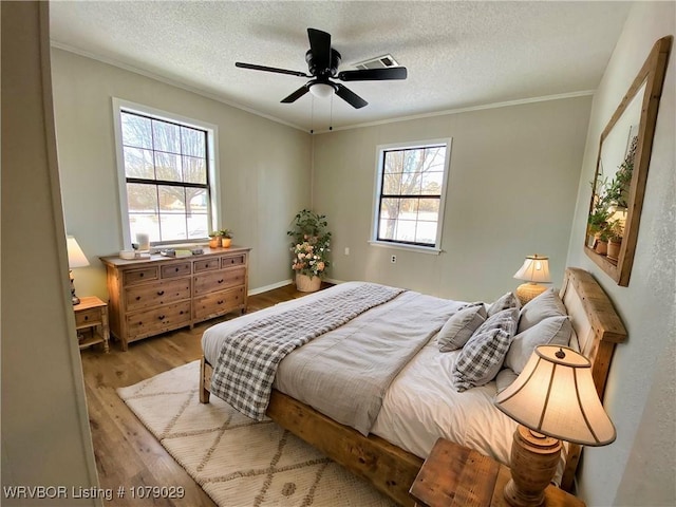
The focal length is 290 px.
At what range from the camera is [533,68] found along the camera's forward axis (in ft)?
8.65

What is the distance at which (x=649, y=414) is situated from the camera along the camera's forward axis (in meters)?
0.71

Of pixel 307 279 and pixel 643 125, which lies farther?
pixel 307 279

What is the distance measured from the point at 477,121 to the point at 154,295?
4263mm

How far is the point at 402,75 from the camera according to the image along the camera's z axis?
2.22 m

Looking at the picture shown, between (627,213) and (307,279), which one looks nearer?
(627,213)

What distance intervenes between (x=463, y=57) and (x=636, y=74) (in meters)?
1.31

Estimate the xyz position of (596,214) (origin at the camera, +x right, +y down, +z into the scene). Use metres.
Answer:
(1.50, -0.22, 1.66)

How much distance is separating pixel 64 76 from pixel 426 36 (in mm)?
3084

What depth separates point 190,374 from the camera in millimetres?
2393

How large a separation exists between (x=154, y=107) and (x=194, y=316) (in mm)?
2329

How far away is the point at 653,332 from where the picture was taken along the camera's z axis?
2.60 ft

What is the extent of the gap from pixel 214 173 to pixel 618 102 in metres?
3.92

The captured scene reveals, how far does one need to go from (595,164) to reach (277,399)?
311cm

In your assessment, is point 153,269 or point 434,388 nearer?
point 434,388

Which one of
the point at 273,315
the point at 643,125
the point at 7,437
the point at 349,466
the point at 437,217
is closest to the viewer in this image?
the point at 7,437

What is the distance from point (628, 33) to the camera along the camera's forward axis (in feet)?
5.97

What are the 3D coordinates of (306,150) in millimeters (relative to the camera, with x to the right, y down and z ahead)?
(-555, -1833, 5086)

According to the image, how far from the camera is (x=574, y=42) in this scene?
7.29ft

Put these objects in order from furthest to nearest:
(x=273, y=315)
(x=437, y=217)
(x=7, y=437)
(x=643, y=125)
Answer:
(x=437, y=217) > (x=273, y=315) > (x=643, y=125) > (x=7, y=437)

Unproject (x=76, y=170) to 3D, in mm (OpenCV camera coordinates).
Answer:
(-2407, -763, 2631)

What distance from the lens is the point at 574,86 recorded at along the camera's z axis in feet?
9.66

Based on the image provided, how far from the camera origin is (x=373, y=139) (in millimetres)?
4488
